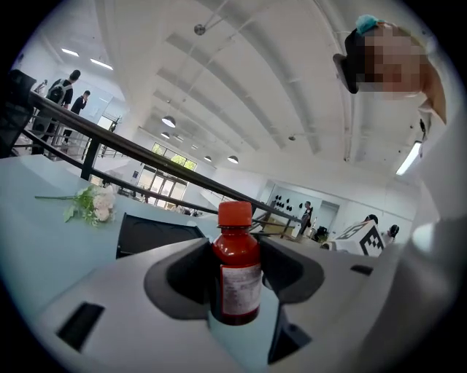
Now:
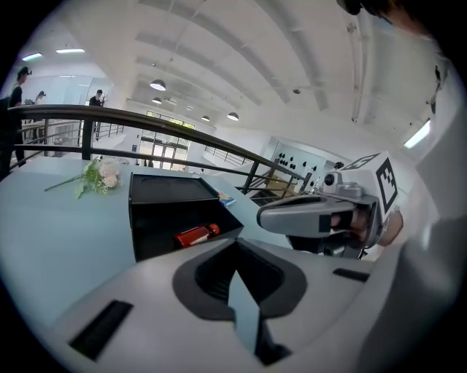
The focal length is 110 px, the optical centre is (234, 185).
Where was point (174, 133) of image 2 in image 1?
[175, 173]
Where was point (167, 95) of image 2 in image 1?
[175, 131]
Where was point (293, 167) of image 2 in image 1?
[290, 209]
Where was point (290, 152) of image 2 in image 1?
[286, 194]
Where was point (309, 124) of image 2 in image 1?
[304, 168]
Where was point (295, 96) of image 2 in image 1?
[290, 142]
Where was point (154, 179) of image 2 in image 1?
[147, 224]
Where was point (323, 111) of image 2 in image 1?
[316, 155]
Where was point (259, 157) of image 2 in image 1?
[255, 201]
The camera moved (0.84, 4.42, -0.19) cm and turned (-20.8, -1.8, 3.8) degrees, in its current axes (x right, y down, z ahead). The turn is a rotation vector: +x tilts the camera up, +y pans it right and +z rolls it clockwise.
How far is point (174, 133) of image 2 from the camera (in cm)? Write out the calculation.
Match in image 1: (175, 173)
Lens distortion: too large to triangulate
Estimated depth ≈ 58.4 cm
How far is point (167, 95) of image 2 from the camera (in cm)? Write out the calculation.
Match in image 1: (175, 131)
Lens distortion: too large to triangulate
Estimated depth ≈ 390.5 cm
